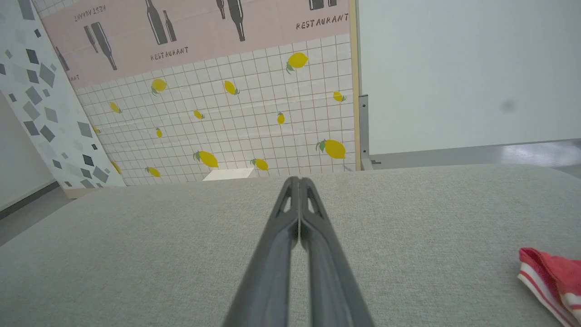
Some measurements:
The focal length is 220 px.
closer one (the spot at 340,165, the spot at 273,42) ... spot at 273,42
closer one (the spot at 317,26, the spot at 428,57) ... spot at 317,26
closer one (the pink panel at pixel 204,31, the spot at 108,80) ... pink panel at pixel 204,31
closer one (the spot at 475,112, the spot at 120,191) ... spot at 120,191
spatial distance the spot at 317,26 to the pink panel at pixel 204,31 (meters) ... 0.412
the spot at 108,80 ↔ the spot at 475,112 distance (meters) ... 1.604
